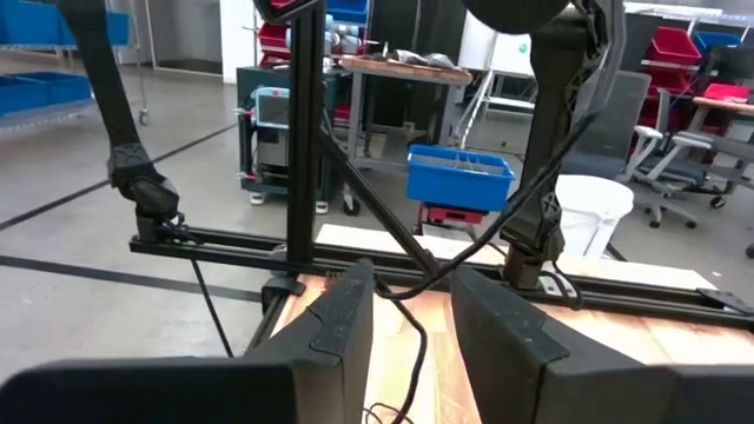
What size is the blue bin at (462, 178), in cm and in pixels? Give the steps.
Real size ≈ 51.3 cm
Edges: (409, 171), (509, 186)
Apparent size = √((509 - 409)² + (186 - 171)²) = 101 px
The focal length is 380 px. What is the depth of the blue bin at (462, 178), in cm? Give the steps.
Depth = focal length × real size / apparent size = 380 × 51.3 / 101 = 193.0 cm
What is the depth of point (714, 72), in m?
3.453
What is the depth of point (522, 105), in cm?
455.5
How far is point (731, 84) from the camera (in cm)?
340.5
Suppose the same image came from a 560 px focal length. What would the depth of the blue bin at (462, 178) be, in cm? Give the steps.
Depth = focal length × real size / apparent size = 560 × 51.3 / 101 = 284.4 cm
